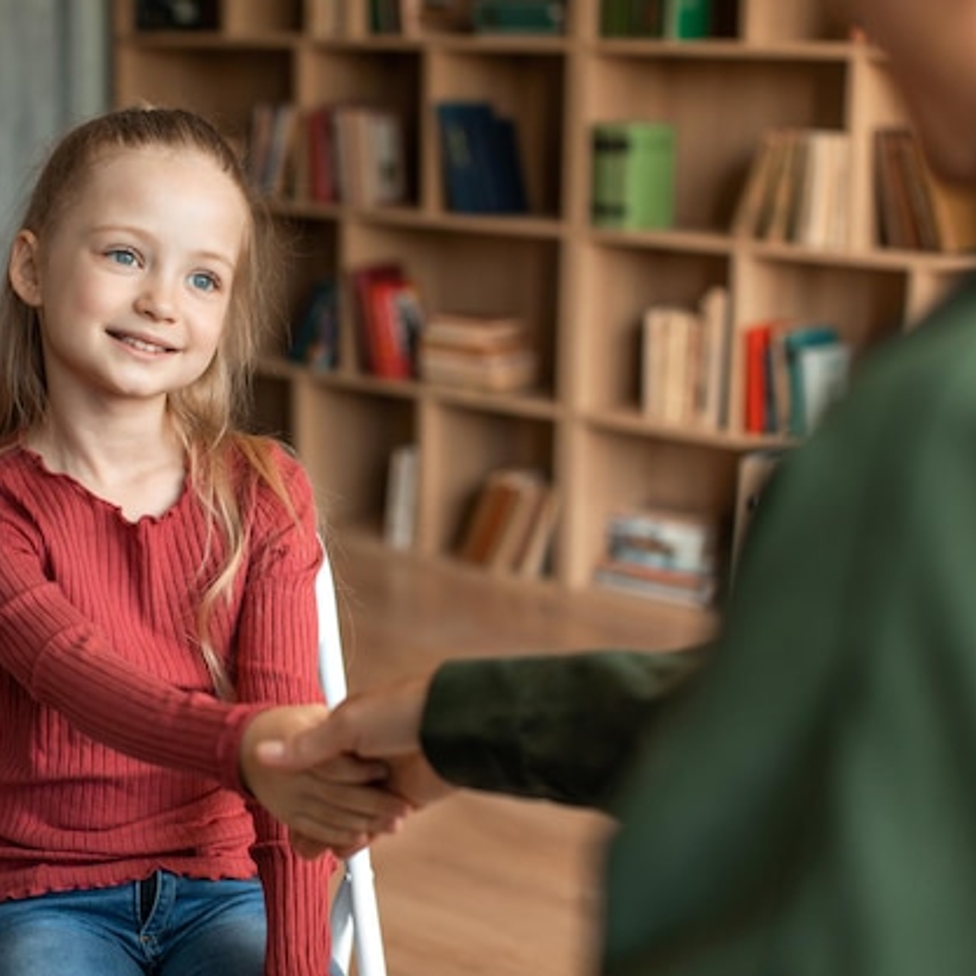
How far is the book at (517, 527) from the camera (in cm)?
457.0
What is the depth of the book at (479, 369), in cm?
459.4
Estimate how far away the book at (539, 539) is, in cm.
453.9
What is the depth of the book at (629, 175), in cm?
427.3
